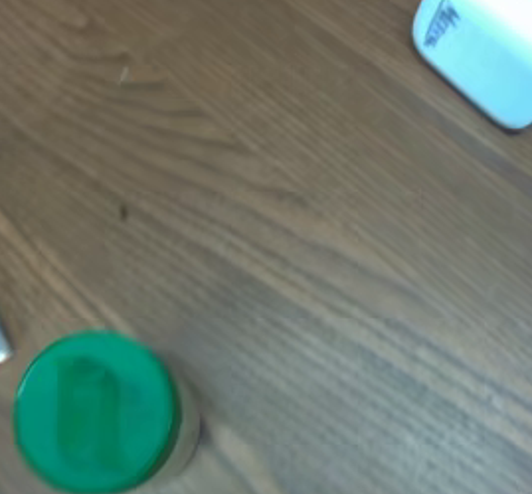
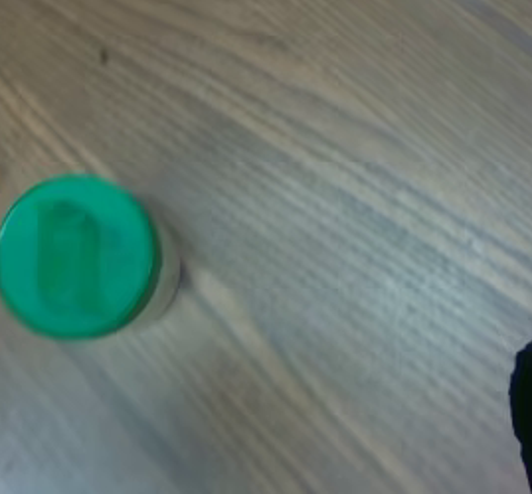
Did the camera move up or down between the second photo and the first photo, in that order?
up
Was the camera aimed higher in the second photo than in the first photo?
no
